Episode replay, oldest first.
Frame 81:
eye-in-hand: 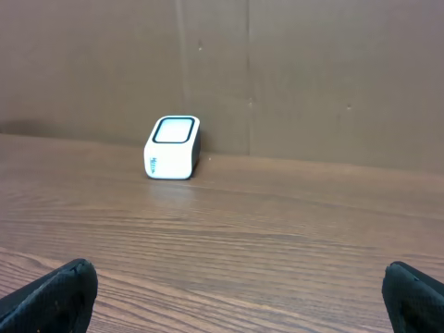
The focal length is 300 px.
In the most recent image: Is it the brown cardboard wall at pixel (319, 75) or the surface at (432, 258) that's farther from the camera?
the brown cardboard wall at pixel (319, 75)
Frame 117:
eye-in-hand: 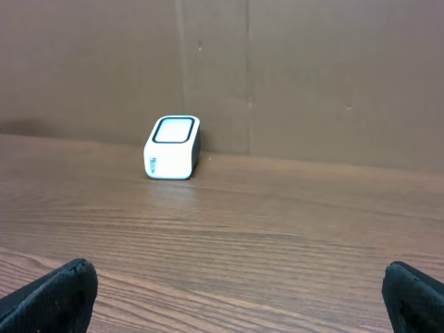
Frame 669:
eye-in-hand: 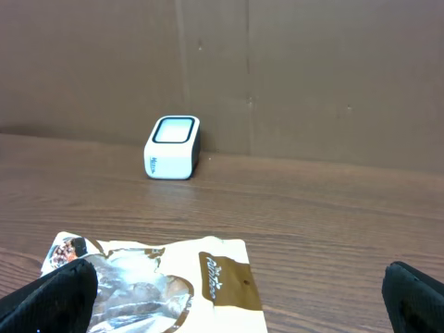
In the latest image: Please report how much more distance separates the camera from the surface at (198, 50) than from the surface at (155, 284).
roughly 296 mm
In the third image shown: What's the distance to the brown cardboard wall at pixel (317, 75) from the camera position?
roughly 544 mm
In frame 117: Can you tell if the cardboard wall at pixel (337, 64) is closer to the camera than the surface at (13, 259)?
nope
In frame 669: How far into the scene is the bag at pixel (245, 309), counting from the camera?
roughly 291 mm
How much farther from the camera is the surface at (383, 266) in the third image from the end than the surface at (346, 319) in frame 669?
57 mm
